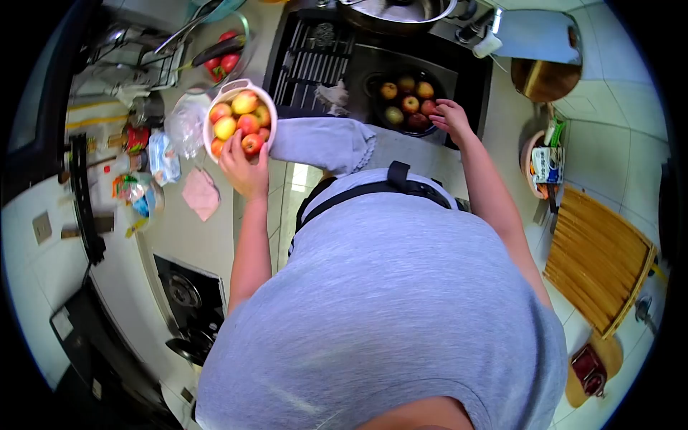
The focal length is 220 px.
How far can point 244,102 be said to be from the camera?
1.455ft

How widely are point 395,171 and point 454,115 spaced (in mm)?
234

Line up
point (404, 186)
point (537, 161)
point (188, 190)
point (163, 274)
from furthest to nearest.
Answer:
point (163, 274) → point (188, 190) → point (537, 161) → point (404, 186)

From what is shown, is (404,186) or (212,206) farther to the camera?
(212,206)

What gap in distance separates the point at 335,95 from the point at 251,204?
0.365 metres

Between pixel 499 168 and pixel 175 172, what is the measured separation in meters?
1.075

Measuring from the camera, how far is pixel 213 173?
0.628 meters

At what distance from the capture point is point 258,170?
43.9 centimetres

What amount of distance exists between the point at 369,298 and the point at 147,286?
126.8 centimetres

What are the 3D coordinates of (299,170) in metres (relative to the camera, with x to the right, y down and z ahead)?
(-0.424, -0.446, 2.233)

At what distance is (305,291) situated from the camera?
182 millimetres

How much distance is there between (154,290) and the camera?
0.814 meters

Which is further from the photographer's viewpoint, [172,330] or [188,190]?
[172,330]

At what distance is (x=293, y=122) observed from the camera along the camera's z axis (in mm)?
561

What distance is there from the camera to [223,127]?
456 millimetres

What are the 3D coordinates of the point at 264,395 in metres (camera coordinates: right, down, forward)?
(-0.060, 0.143, 0.121)

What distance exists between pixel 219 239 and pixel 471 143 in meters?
0.818

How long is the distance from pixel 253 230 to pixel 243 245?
0.039m

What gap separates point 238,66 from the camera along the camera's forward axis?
481 mm

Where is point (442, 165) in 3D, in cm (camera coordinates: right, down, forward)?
(30.0, -14.0, 58.5)

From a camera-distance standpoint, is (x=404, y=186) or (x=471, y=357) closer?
(x=471, y=357)

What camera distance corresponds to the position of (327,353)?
13.8cm

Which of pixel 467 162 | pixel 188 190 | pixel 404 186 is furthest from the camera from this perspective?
pixel 188 190
